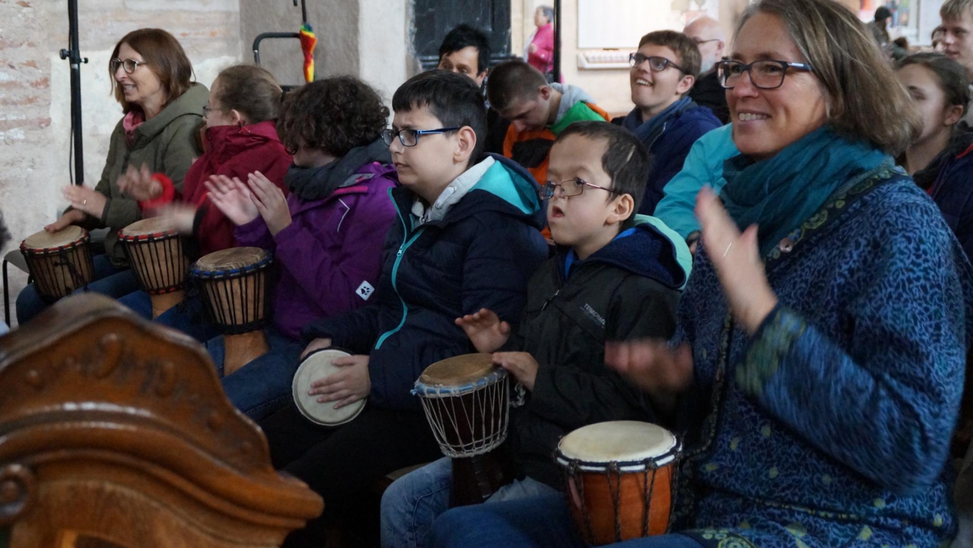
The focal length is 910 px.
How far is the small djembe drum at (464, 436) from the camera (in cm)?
231.2
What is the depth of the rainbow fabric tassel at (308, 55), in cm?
540.6
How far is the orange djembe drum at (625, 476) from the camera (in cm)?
175.0
